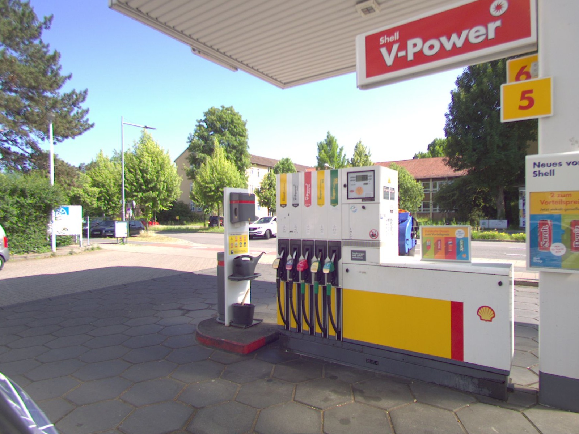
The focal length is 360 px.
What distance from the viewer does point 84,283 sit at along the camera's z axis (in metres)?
8.79

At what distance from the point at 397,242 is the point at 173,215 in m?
65.9

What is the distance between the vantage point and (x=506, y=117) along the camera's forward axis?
274 cm

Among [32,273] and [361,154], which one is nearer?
[32,273]

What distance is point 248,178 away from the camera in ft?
226

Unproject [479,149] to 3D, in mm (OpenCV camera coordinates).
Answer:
(17872, -6131, 33196)

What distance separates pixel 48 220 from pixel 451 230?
53.8ft

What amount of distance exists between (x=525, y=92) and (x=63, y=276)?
36.3 feet

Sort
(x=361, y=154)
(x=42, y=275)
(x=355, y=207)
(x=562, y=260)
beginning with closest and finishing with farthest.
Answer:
(x=562, y=260) → (x=355, y=207) → (x=42, y=275) → (x=361, y=154)

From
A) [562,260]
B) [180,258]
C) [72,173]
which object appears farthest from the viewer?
[72,173]

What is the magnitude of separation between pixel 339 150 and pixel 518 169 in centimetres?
2838

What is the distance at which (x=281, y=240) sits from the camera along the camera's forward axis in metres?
4.01

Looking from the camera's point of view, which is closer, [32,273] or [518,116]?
[518,116]

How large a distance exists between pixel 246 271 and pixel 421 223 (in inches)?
301

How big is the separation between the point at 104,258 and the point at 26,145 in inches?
574

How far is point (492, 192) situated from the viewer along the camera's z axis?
36.0 m

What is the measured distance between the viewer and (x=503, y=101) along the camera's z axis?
2.77m

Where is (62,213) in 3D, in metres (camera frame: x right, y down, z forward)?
(-10.30, -0.14, 16.85)

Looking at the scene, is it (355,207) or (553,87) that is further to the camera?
(355,207)

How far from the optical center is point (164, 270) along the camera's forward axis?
10703 mm

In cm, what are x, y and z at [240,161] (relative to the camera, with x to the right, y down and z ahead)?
(-878, -974, 6567)

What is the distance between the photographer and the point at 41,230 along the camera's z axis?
1495 cm

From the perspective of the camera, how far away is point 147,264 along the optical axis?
12063 mm
